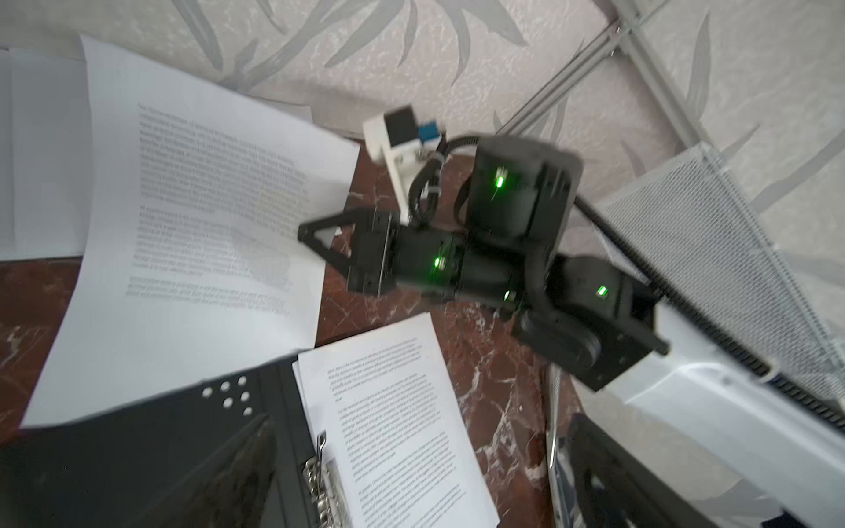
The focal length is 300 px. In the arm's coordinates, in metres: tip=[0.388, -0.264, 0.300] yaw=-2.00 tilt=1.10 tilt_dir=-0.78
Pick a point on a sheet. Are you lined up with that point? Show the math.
Sheet: pixel (380, 394)
Going straight down, the gripper lands at: (256, 444)
Error right in the picture ≈ 0.134 m
Error up in the picture ≈ 0.053 m
Picture right, in the arm's axes = (cos(yaw), sin(yaw)) = (cos(-2.00), sin(-2.00)) = (-0.416, -0.909)
Picture up, in the arm's axes = (-sin(yaw), cos(yaw)) = (0.909, -0.416)
Move = error right * picture right + error up * picture up = 0.134 * (-0.416, -0.909) + 0.053 * (0.909, -0.416) = (-0.008, -0.144) m
Goal = tip + move = (0.388, -0.264) + (-0.008, -0.144) = (0.380, -0.408) m
Distance to move = sqrt((-0.008)^2 + (-0.144)^2) = 0.144 m
Lined up (within 0.02 m)? 0.144 >= 0.02, so no
